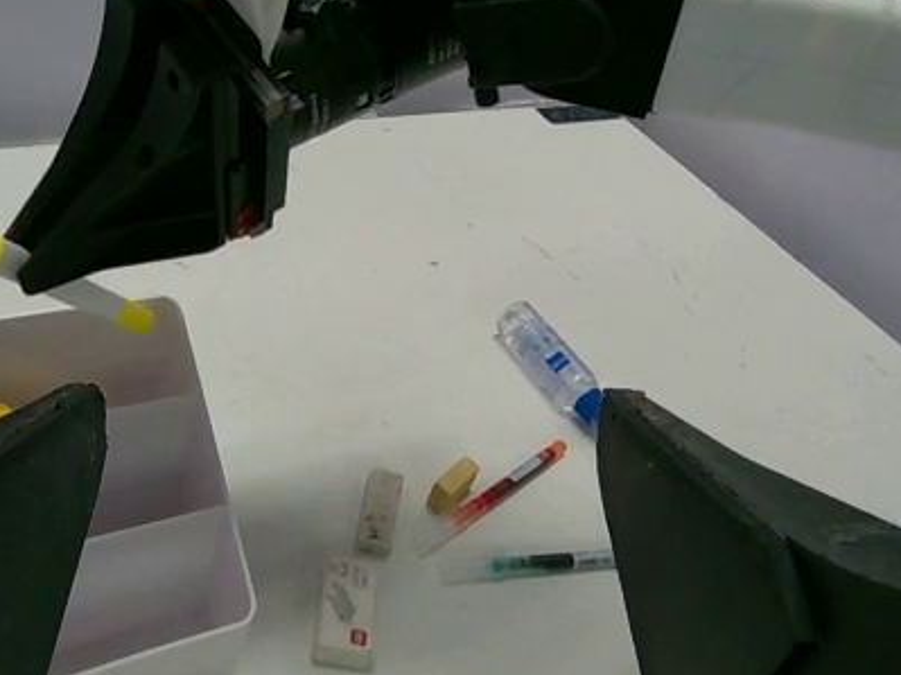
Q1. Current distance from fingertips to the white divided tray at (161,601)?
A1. It measures 12.9 inches.

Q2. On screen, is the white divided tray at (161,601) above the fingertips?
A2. No.

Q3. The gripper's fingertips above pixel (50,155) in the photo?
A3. No.

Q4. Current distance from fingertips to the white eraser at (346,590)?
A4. It measures 13.9 inches.

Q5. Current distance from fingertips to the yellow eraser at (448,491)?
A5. It measures 15.6 inches.

